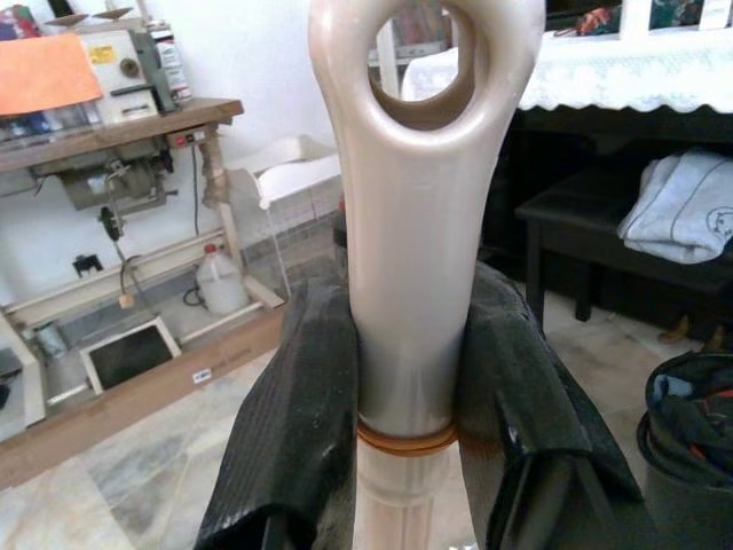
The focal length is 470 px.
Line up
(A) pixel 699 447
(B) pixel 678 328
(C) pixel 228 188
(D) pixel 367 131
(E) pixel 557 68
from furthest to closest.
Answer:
(C) pixel 228 188 > (B) pixel 678 328 > (E) pixel 557 68 > (A) pixel 699 447 > (D) pixel 367 131

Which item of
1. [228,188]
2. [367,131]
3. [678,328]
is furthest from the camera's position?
[228,188]

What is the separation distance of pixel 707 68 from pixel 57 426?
4.862ft

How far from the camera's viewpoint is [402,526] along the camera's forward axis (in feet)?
0.376

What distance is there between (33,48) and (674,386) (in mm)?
1470

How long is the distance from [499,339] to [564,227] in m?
0.897

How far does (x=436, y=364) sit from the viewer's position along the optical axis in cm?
8.0

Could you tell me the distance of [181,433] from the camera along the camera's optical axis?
1.152 metres

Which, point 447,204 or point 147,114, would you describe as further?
point 147,114

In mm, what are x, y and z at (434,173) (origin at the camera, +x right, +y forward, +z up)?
(9, 62, 13)

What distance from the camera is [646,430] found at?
2.490 ft

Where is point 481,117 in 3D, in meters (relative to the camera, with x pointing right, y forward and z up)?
(0.015, 0.062, 0.021)

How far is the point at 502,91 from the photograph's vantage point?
6.1cm

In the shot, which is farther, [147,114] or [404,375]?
[147,114]

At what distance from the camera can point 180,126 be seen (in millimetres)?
1186

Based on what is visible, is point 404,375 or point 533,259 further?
point 533,259

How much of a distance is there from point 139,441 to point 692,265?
1230 millimetres

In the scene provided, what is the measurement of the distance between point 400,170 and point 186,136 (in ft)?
4.205

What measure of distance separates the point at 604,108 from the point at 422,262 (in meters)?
0.899

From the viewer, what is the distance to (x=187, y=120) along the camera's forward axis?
1.190 meters

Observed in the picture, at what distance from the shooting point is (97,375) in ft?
4.226

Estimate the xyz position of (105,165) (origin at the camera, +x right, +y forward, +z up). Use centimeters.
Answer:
(-70.1, 124.8, 28.5)

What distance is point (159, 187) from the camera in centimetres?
147.0
